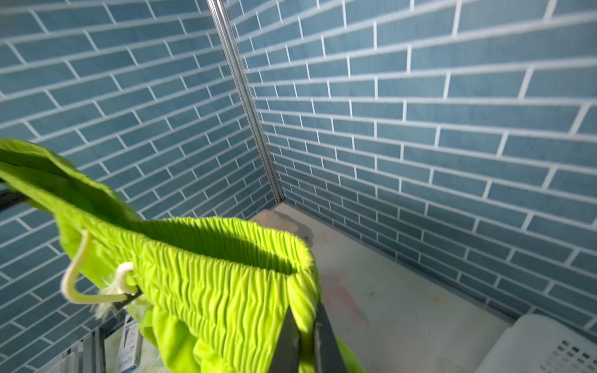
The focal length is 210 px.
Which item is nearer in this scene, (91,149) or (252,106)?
(91,149)

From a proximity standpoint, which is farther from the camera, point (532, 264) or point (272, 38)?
point (272, 38)

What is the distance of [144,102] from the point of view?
578 millimetres

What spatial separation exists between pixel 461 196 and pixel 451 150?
9.4cm

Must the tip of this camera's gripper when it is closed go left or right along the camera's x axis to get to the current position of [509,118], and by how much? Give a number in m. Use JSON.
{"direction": "right", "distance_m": 0.301}

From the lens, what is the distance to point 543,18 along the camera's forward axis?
0.244 metres

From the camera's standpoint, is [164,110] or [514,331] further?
[164,110]

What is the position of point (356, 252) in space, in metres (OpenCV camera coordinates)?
(0.172, 0.181, 0.684)

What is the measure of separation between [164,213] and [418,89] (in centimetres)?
77.2

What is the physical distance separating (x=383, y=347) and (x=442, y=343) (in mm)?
125

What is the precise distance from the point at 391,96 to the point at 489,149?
0.605ft

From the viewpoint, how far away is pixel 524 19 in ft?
0.832

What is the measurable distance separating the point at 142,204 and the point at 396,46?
75.9 cm

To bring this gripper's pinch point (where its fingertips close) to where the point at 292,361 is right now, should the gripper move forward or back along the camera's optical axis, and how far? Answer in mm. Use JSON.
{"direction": "back", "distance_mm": 30}

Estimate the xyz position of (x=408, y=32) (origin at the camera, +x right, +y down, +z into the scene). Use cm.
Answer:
(17.1, -24.6, 34.3)

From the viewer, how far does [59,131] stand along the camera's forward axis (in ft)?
1.602

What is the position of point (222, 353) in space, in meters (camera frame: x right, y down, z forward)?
(-0.053, 0.098, 0.137)

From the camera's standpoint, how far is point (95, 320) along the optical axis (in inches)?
25.27

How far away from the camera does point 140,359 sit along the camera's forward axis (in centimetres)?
55.6

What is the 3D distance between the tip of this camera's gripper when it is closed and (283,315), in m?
0.026

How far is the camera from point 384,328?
49.5 cm

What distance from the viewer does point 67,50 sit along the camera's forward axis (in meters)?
0.465

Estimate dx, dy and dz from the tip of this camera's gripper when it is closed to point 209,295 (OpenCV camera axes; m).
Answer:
(-0.059, 0.011, 0.040)

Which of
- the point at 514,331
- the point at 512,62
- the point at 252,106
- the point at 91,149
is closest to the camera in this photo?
the point at 512,62

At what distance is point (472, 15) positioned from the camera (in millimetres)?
283

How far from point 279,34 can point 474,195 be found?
563mm

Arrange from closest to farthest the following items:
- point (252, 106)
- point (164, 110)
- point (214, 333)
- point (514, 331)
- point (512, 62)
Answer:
point (214, 333) → point (512, 62) → point (514, 331) → point (164, 110) → point (252, 106)
